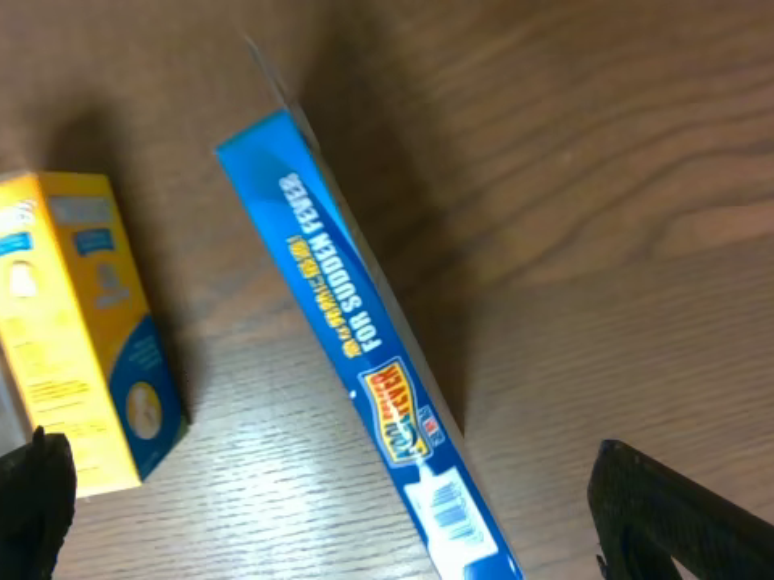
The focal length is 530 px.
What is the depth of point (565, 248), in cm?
25.2
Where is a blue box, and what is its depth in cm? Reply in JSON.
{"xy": [291, 198], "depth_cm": 15.8}
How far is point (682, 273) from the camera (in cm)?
24.9
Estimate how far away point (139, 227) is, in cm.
26.9
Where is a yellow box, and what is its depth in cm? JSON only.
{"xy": [36, 218], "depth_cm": 21.4}
